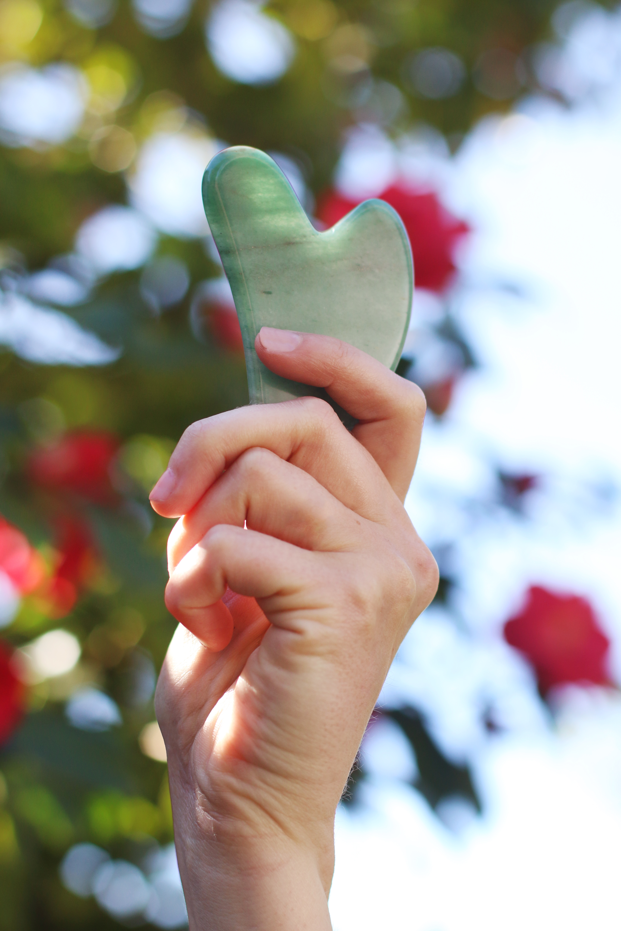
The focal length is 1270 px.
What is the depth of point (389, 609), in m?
0.330
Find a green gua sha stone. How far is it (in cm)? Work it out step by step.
Position in the image: (306, 266)
Edges: (209, 166), (396, 364)
Apparent span = √((396 − 209)² + (364 − 166)²) = 272 px
Real span ≈ 7.4 cm
Distance from the camera = focal length × real span ÷ apparent span = 1270 × 7.4 ÷ 272 = 34.6 cm
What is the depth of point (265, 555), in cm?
31.2
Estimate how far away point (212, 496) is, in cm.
32.2
